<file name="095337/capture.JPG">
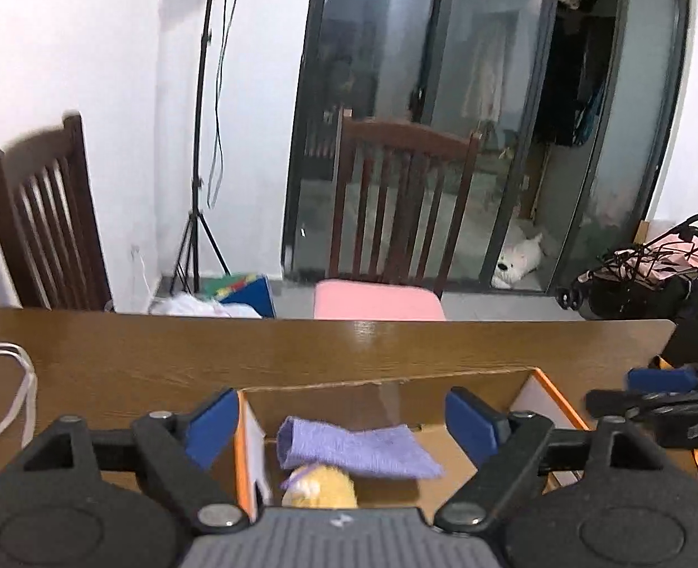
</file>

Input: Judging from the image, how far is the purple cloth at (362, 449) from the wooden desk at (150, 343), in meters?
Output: 0.31
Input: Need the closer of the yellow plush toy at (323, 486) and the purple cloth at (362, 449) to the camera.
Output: yellow plush toy
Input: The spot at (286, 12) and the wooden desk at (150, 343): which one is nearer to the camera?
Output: wooden desk at (150, 343)
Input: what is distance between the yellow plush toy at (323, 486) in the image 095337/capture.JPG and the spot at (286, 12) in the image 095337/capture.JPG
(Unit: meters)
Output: 1.73
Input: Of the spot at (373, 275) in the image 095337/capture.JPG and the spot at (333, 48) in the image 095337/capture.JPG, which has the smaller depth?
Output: spot at (373, 275) in the image 095337/capture.JPG
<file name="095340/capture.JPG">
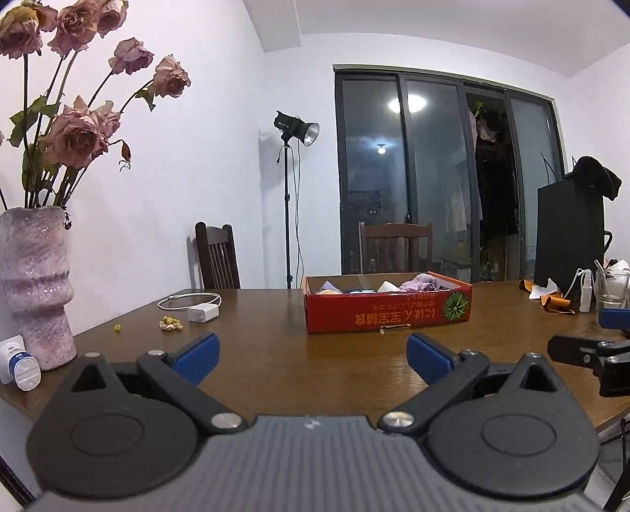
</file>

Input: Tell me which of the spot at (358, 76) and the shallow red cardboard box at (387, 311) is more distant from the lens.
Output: spot at (358, 76)
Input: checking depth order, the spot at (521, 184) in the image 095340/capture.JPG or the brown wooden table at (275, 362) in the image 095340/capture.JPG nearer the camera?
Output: brown wooden table at (275, 362) in the image 095340/capture.JPG
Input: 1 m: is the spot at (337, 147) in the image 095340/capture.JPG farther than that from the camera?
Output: yes
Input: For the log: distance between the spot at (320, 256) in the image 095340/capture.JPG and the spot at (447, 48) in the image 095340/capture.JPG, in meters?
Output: 2.32
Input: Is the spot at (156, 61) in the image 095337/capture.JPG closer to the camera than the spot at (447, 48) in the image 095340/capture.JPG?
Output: yes
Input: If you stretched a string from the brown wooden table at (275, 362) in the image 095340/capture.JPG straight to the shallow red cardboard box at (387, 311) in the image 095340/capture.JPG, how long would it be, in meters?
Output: 0.23
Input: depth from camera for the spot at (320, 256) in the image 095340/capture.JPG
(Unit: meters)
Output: 2.27
